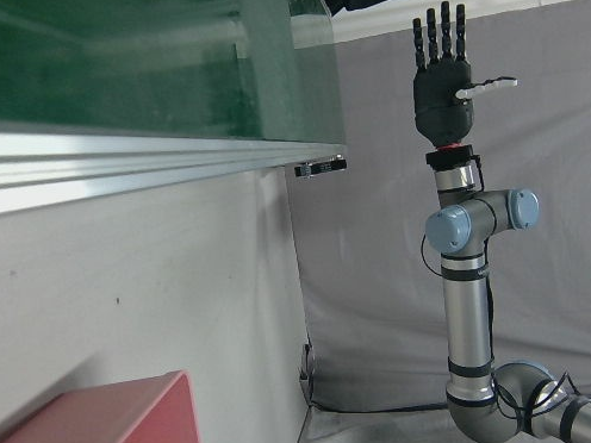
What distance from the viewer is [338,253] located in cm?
150.4

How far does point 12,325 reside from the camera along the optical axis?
407 mm

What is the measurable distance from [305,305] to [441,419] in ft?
1.509

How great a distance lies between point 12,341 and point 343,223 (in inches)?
44.87

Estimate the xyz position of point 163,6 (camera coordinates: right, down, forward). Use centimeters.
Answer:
(-5.5, -9.0, 23.0)

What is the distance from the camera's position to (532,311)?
4.697 feet

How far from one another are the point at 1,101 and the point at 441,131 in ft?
3.259

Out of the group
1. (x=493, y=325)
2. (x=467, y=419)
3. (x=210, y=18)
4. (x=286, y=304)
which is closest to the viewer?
(x=210, y=18)

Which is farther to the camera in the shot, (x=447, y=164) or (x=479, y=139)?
(x=479, y=139)

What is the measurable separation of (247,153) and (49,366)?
251 millimetres

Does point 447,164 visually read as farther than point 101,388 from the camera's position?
Yes

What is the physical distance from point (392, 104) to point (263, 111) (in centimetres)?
106.9

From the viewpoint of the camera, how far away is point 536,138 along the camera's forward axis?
1.379 m

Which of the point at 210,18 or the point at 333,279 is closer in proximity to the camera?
the point at 210,18

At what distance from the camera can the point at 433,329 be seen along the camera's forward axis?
1.494 m

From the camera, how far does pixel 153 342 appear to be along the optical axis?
623 millimetres

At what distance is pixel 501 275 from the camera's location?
1.437 m

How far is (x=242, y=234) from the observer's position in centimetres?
102.8

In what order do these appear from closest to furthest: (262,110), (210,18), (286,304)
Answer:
(210,18) < (262,110) < (286,304)

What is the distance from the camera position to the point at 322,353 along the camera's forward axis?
5.117ft

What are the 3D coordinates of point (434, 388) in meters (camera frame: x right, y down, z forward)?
(0.374, 0.451, 1.481)

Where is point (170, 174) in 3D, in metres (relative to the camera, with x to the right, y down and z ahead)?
(-0.050, -0.019, 0.219)

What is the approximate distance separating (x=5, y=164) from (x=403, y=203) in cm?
137.6
